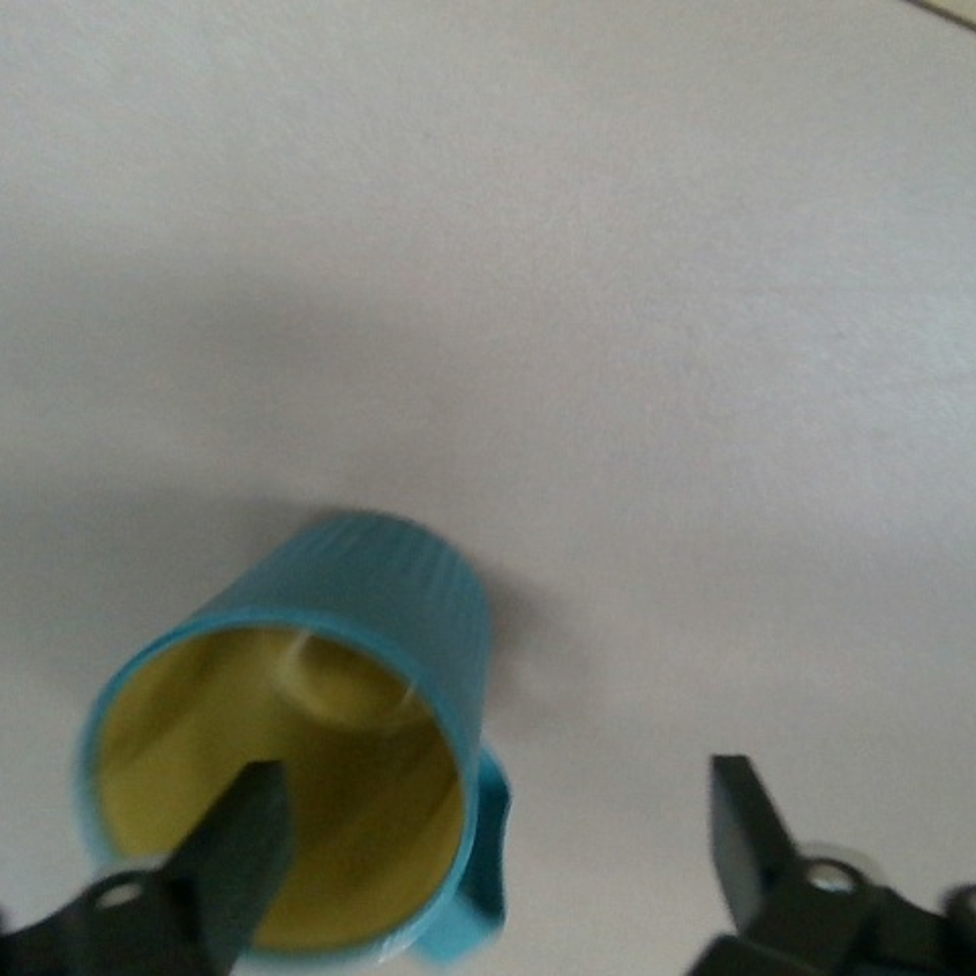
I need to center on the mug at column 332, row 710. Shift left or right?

Left

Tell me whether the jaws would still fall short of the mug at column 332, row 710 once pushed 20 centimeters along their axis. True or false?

False

